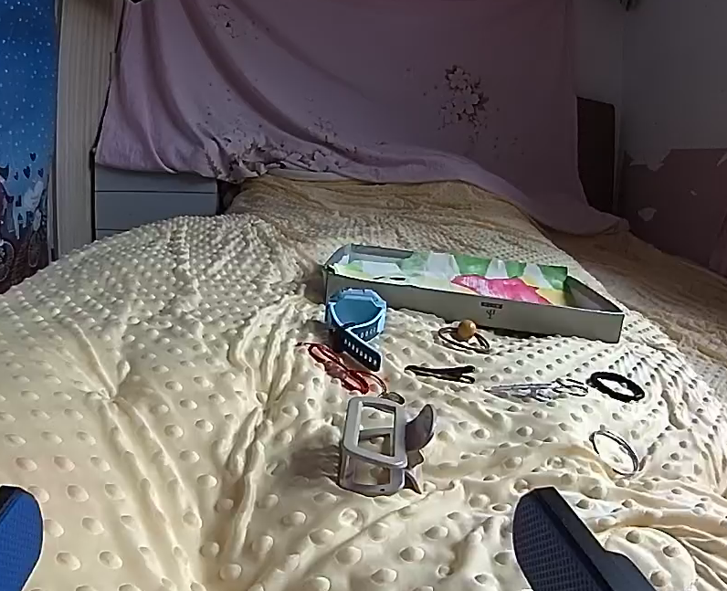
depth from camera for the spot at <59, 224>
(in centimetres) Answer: roughly 148.4 centimeters
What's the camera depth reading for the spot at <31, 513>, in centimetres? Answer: roughly 9.3 centimeters
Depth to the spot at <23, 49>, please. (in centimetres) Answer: roughly 105.1 centimeters
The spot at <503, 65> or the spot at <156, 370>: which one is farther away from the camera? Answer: the spot at <503, 65>
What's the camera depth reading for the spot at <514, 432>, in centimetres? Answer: roughly 36.9 centimeters
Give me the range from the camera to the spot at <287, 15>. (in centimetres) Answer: roughly 189.5 centimeters
